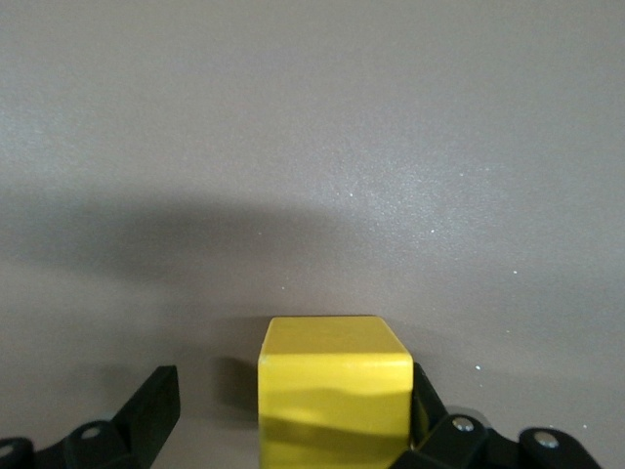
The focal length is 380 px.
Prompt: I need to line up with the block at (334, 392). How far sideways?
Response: Right 0.7 inches.

